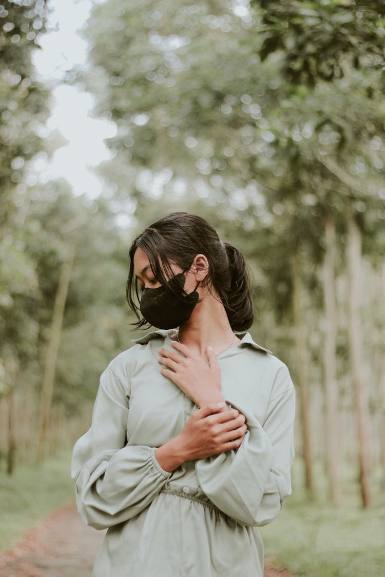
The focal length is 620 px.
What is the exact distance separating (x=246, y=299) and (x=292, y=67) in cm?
280

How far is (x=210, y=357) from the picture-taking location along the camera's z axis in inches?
77.7

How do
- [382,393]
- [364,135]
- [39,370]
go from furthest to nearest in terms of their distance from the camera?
[39,370] → [382,393] → [364,135]

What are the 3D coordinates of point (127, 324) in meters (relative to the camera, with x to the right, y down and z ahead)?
(-0.26, 0.15, 2.48)

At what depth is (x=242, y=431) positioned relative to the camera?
70.3 inches

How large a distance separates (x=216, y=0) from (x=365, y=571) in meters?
10.2

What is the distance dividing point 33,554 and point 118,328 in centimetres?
1549

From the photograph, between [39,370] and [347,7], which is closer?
[347,7]

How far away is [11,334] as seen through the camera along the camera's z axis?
48.0 feet

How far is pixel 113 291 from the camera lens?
20656 mm

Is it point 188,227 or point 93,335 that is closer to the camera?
point 188,227

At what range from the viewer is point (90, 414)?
3338 cm

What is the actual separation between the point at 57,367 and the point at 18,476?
5.36m

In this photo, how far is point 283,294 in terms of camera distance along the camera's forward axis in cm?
1620

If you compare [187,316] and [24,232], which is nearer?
[187,316]

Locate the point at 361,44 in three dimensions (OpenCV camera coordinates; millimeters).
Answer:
(1067, -1546, 3910)

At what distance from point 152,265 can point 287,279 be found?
14252 millimetres

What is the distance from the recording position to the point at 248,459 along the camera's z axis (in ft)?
5.67

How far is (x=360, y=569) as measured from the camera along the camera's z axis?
6.96 m

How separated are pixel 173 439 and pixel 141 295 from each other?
0.51 metres

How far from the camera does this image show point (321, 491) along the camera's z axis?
675 inches

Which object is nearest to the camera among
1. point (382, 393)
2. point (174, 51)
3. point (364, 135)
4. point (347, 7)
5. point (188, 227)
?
point (188, 227)

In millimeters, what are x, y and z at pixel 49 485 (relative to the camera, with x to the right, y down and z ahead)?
(-3582, 4940, 15484)
